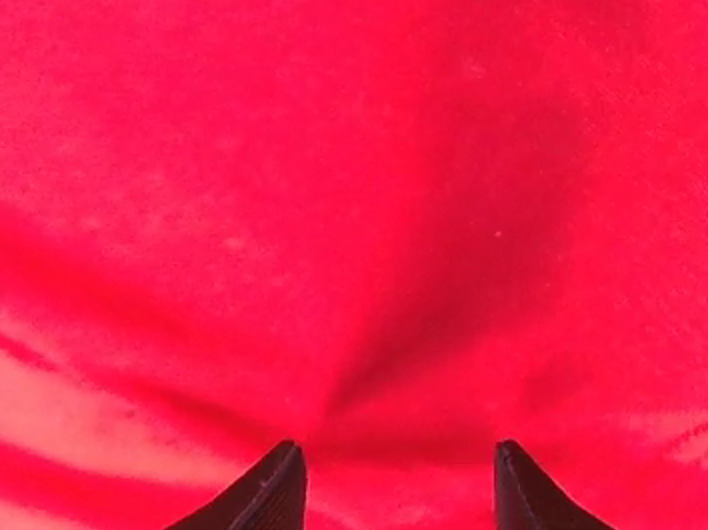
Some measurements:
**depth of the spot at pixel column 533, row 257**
13.0 centimetres

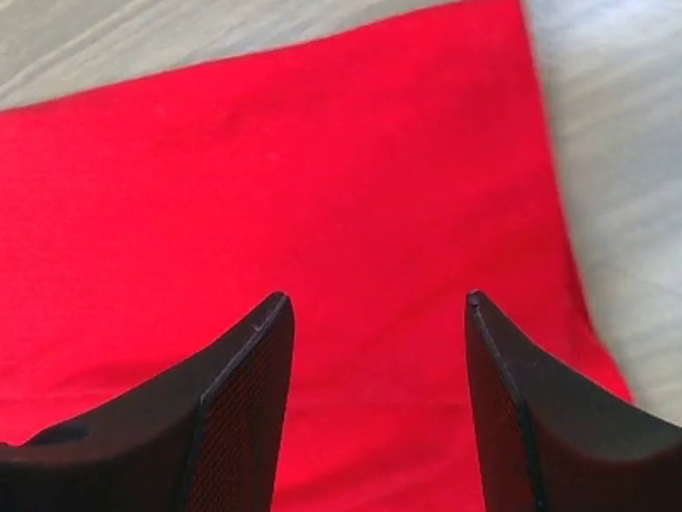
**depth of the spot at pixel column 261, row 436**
11.8 centimetres

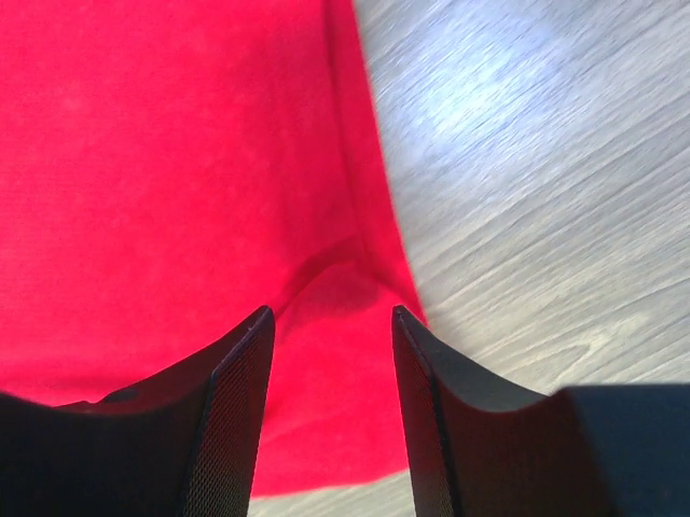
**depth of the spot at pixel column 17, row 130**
13.8 centimetres

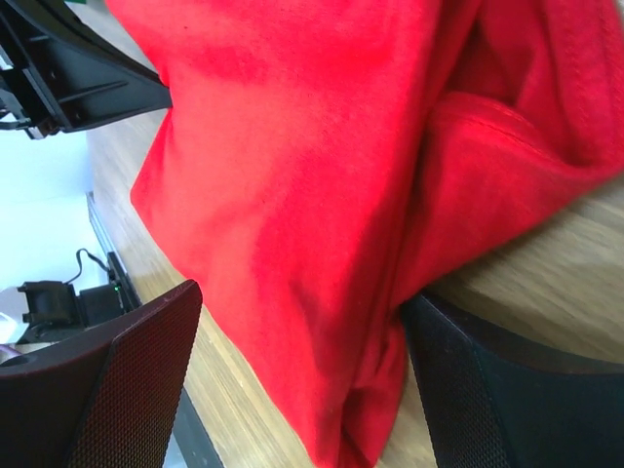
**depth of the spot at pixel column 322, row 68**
12.6 centimetres

